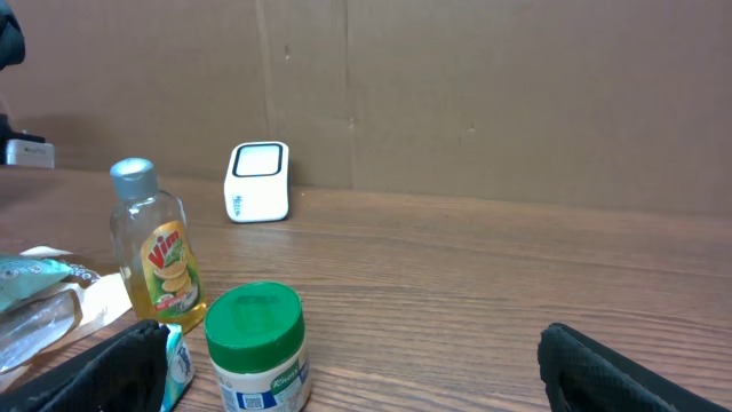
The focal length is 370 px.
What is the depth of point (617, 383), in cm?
6.8
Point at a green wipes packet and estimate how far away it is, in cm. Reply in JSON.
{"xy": [29, 274], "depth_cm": 33.0}
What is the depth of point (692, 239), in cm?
48.3
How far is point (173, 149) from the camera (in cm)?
72.2
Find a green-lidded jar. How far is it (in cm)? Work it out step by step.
Location: (255, 321)
Endpoints: (209, 352), (304, 344)
Size in pixels = sqrt((304 - 209)^2 + (352 - 344)^2) = 95 px
Physical size ≈ 6.0 cm
Distance from the camera = focal length * physical size / size in pixels = 370 * 6.0 / 95 = 23.4 cm
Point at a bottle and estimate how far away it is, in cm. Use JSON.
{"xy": [161, 275], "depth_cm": 31.5}
